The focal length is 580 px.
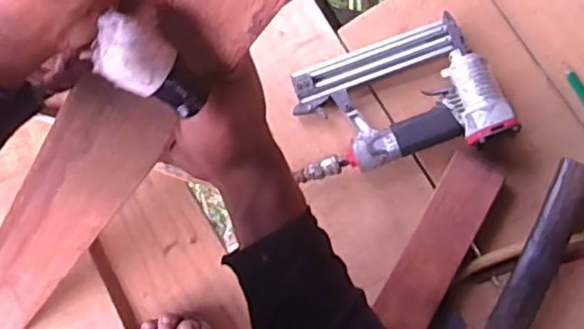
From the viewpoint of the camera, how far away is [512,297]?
621 millimetres

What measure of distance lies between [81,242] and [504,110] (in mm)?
437

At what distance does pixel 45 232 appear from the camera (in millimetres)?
499

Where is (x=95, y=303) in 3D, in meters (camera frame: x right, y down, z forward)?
(-0.214, 0.153, 0.716)

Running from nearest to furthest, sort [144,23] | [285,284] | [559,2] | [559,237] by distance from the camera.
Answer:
[144,23] → [285,284] → [559,237] → [559,2]

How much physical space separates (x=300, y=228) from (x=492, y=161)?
36.1 centimetres

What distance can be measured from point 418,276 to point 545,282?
138 mm

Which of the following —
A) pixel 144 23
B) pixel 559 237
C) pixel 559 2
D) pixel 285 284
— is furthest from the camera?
pixel 559 2

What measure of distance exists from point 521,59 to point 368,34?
0.197 metres

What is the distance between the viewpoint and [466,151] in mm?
660

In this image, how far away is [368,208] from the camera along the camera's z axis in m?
0.703

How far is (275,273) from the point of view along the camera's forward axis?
37.4 cm

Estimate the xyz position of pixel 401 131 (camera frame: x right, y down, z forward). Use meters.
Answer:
(0.127, -0.039, 0.653)

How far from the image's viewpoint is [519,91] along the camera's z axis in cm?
67.6

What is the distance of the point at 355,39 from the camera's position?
71.3 centimetres

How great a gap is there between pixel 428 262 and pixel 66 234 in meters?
0.358

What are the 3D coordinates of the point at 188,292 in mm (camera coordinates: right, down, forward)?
(-114, 146, 720)

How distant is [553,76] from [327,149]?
29.4 cm

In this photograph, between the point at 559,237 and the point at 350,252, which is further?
the point at 350,252

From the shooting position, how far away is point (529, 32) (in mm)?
683

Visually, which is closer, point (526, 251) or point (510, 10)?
point (526, 251)

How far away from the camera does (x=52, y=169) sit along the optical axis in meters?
0.424
